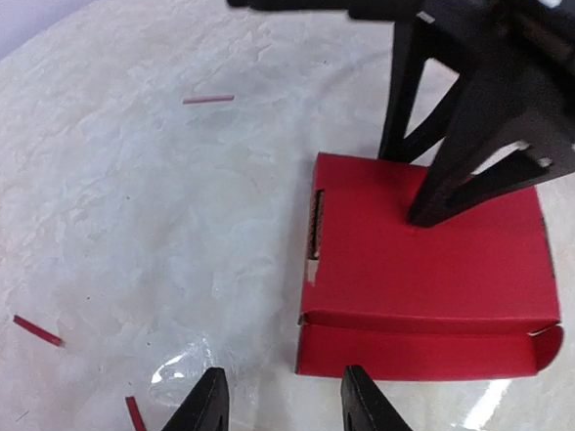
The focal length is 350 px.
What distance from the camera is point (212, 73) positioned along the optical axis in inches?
9.28

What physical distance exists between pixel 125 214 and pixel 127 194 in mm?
13

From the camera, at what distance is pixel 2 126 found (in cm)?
21.8

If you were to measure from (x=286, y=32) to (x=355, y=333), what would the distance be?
9.46 inches

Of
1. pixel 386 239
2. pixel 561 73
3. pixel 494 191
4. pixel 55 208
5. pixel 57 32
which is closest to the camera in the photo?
pixel 561 73

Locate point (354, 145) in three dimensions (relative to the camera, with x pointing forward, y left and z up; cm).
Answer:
(20.3, -4.0, 4.2)

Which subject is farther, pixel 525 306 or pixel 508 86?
pixel 525 306

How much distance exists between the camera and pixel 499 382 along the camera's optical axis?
5.28 inches

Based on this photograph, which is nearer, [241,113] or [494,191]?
[494,191]

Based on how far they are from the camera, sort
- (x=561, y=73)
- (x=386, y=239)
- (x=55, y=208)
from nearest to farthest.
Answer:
(x=561, y=73) < (x=386, y=239) < (x=55, y=208)

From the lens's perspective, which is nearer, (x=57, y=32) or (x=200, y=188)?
(x=200, y=188)

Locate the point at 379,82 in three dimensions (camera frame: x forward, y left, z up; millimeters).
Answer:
(233, -67, 96)

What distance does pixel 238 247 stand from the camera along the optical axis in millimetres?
169

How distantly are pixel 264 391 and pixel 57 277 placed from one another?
125 millimetres

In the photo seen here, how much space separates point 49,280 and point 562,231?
0.31 meters

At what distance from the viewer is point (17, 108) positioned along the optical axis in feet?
0.75

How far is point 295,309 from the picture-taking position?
155 mm

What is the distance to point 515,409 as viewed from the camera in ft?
0.41

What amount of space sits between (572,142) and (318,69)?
0.19 m

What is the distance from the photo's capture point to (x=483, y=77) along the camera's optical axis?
0.09 meters

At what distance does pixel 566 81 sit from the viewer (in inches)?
2.81

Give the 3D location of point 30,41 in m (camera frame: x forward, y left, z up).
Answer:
(0.287, 0.298, 0.202)

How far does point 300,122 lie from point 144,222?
0.11 m
